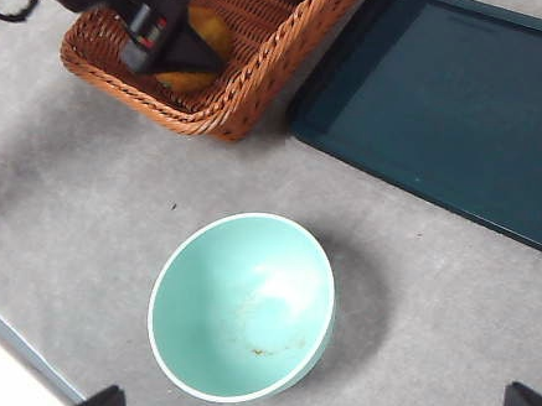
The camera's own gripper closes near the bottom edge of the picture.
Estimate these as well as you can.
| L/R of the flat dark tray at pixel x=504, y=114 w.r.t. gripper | Right. |
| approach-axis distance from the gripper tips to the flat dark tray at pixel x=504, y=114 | 30.3 cm. |
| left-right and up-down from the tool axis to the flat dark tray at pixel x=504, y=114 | Right: 13.3 cm and up: 3.0 cm. |
